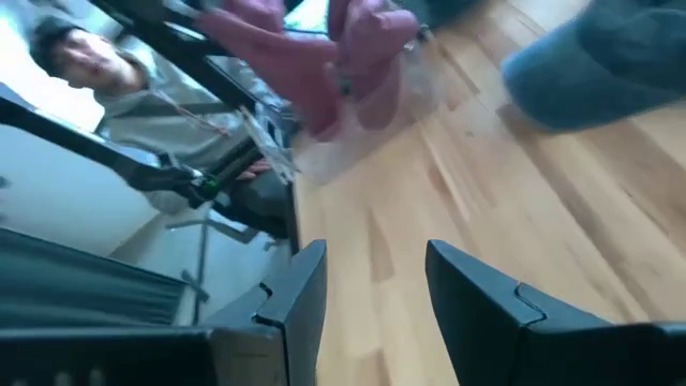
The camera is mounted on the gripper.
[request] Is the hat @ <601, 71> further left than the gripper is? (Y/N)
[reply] N
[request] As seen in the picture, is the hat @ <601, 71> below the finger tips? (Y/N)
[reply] N
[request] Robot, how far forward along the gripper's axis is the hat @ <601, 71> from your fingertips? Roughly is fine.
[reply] ~0.24m
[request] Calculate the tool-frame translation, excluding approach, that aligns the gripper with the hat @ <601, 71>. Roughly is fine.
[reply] 0.22m right / 0.05m up
